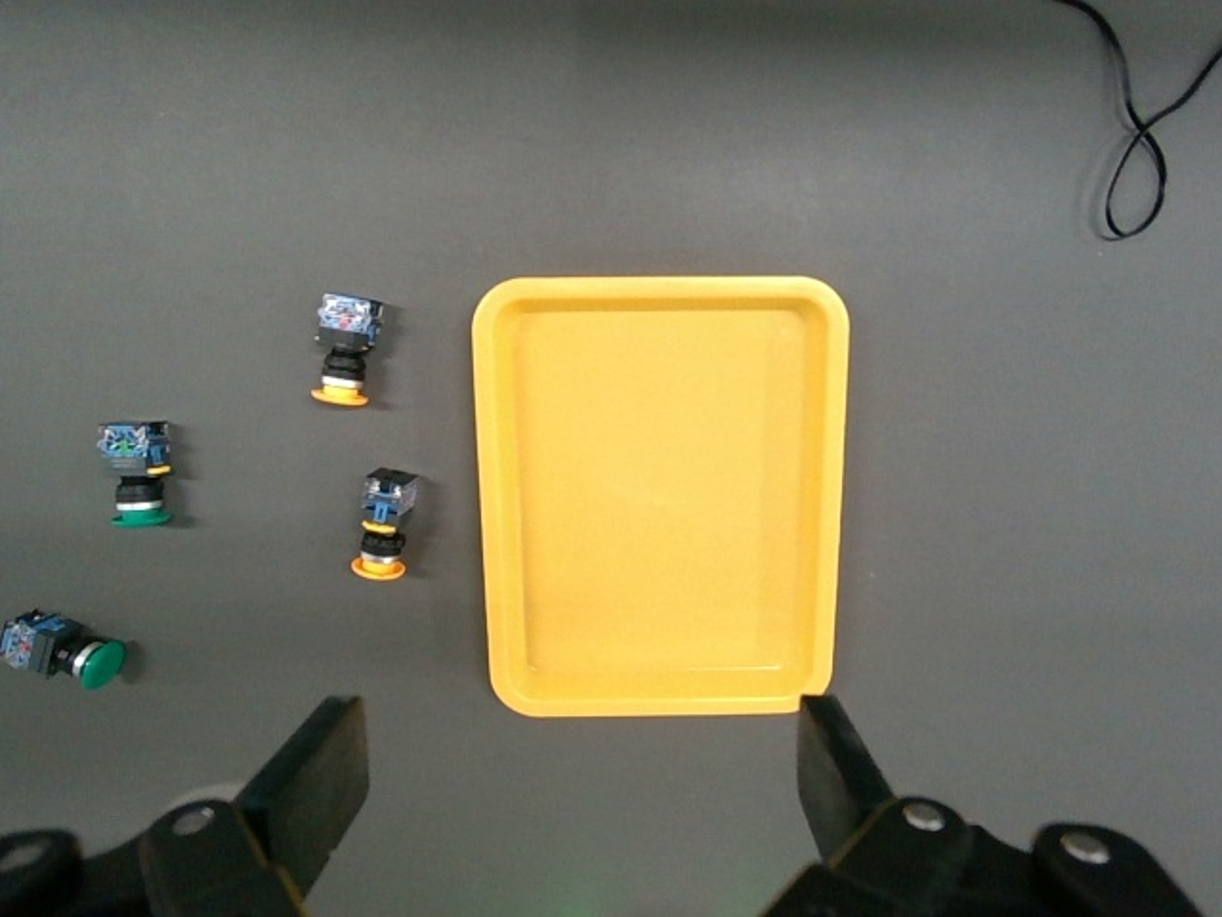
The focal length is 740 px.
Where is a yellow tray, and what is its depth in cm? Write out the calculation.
Pixel: (659, 499)
Endpoints: (660, 277), (660, 715)
Span in pixels = 715 - 277 = 438 px
Physical span ~ 33.5 cm
Distance from the camera = focal length * physical span / span in pixels = 740 * 33.5 / 438 = 56.6 cm
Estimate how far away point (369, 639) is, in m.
0.596
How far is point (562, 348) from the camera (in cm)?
54.7
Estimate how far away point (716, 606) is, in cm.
58.7
